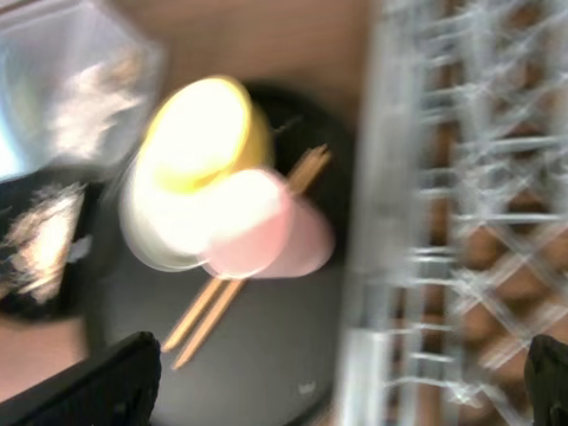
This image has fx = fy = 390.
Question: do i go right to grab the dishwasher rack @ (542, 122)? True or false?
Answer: True.

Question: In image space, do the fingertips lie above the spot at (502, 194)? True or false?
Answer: False.

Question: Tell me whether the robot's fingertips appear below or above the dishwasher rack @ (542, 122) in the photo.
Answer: In the photo, the robot's fingertips are below the dishwasher rack @ (542, 122).

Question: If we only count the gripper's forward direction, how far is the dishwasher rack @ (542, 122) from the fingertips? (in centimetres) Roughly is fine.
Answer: 20cm or so.

